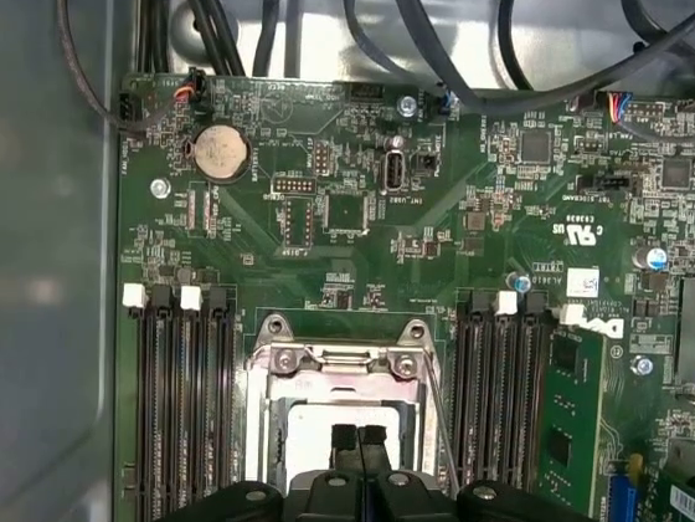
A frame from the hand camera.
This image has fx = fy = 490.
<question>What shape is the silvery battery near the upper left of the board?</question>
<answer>The battery is round, like a coin.</answer>
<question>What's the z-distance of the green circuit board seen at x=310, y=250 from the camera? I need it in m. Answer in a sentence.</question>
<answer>I'd estimate 0.193 m.</answer>
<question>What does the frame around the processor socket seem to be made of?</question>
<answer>Metal</answer>
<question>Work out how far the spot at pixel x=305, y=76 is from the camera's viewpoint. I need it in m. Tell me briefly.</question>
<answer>Roughly 0.203 m.</answer>
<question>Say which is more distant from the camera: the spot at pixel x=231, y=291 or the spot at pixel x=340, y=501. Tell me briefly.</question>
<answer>Looks like the spot at pixel x=231, y=291.</answer>
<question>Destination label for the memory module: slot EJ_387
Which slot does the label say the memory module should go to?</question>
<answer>The memory module should go to slot EJ_387.</answer>
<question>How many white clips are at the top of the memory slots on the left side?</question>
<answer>Two</answer>
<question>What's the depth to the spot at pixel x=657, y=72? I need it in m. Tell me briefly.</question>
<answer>0.208 m, roughly.</answer>
